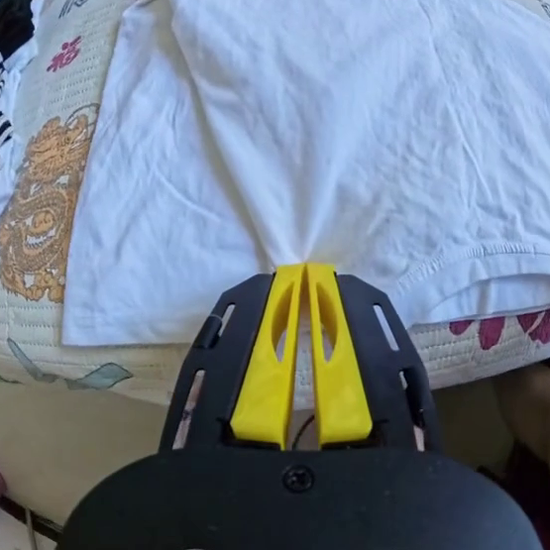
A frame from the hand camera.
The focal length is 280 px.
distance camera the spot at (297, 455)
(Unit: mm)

Close to 52 millimetres.

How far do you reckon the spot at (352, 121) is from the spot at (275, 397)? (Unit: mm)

Close to 195 millimetres.

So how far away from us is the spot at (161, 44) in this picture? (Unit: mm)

Around 197 millimetres.

